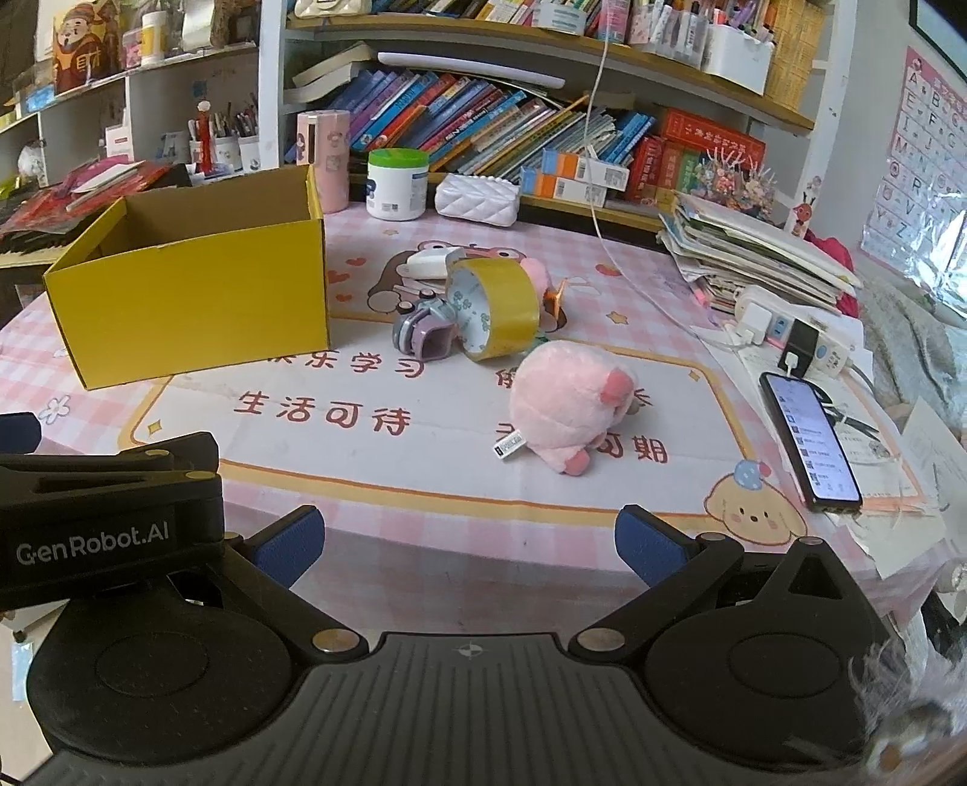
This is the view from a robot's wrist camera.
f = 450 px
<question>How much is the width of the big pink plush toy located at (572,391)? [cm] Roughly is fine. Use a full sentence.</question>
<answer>A grasp on the big pink plush toy located at (572,391) requires a jaw opening of about 7 centimetres.</answer>
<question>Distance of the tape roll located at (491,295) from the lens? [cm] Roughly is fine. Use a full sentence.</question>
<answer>From the lens, the tape roll located at (491,295) is about 34 centimetres away.</answer>
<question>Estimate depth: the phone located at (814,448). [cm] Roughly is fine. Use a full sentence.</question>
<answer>The estimated depth of the phone located at (814,448) from the camera is 32 centimetres.</answer>
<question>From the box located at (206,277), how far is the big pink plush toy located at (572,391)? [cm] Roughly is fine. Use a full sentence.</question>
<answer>A string stretched from the box located at (206,277) to the big pink plush toy located at (572,391) would measure 27 centimetres.</answer>
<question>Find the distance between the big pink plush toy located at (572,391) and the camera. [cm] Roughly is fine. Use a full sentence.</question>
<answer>The depth of the big pink plush toy located at (572,391) is 27 centimetres.</answer>
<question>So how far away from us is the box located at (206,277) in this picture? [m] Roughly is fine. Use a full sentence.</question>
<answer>The box located at (206,277) is at a depth of 0.28 metres.</answer>
